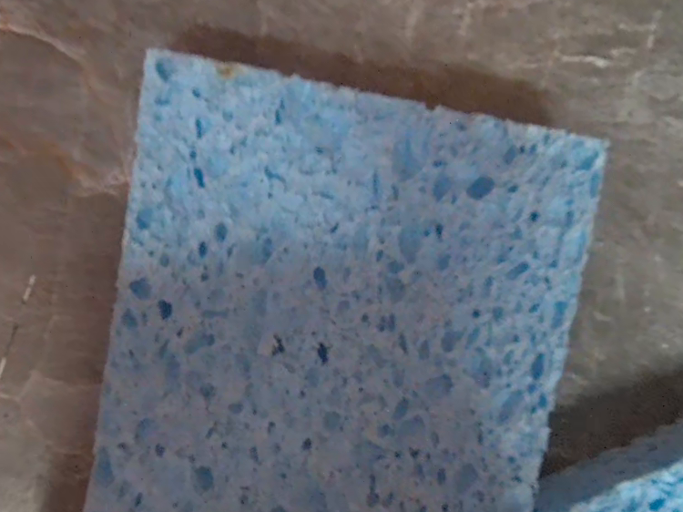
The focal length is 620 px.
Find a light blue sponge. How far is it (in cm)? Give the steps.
Pixel: (359, 235)
Edge pixels: (99, 418), (533, 491)
Apparent size = sqrt((533 - 99)^2 + (491 - 418)^2) = 440 px
Actual size ≈ 7.5 cm
Depth = focal length * actual size / apparent size = 620 * 7.5 / 440 = 10.6 cm
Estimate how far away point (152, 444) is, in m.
0.10
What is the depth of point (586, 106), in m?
0.11
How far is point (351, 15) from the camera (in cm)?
11.1
